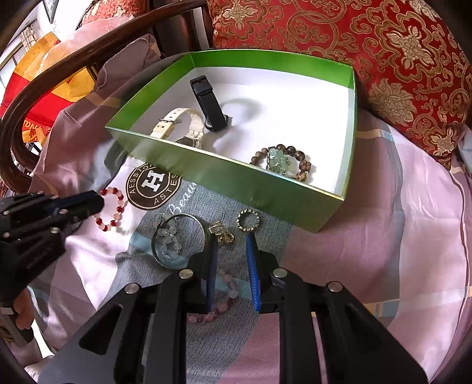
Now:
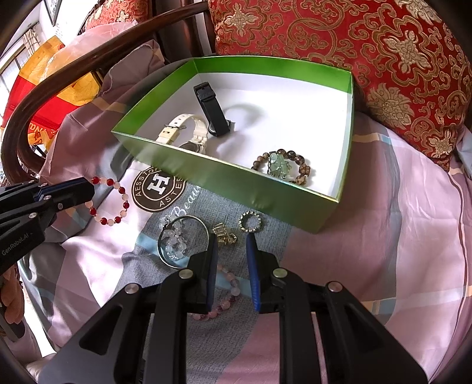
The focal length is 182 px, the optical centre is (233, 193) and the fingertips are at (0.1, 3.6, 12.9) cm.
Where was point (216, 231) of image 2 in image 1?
[213, 230]
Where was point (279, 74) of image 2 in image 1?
[279, 68]
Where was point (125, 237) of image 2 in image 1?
[119, 236]
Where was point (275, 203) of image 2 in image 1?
[274, 201]
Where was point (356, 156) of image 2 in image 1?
[358, 152]
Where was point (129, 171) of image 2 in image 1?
[124, 167]
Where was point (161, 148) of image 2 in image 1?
[157, 143]
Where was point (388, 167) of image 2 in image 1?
[390, 164]
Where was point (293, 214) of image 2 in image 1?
[294, 212]
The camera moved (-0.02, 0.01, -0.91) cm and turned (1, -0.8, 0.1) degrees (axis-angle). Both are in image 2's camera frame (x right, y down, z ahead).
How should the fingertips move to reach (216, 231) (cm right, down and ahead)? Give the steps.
Match in image 1: (213, 230)
Lens distortion: small
Without the rotation = (213, 230) rotated by (-1, 0.8, -0.1) degrees = (216, 233)
Shift in y = 233 - 231 = 2 px, too small to triangulate
Depth by eye ≈ 17.9 cm
Right of the camera = (x - centre x) · depth / focal length = (216 - 233) · 17.9 / 182 = -1.7 cm
Down from the camera = (y - centre y) · depth / focal length = (231 - 193) · 17.9 / 182 = 3.7 cm
Offset = (right, down, depth) - fingertips = (-1.7, 3.7, 17.9) - (0.1, 3.6, 12.9) = (-1.8, 0.1, 5.0) cm
Between the fingers? no
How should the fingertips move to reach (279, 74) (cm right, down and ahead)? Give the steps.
Match in image 1: (279, 68)
Lens distortion: too large to triangulate
Depth by eye ≈ 23.3 cm
Right of the camera ≈ 7.2 cm
Down from the camera ≈ -18.4 cm
Offset = (right, down, depth) - fingertips = (7.2, -18.4, 23.3) - (0.1, 3.6, 12.9) = (7.1, -22.0, 10.4) cm
Between the fingers? no
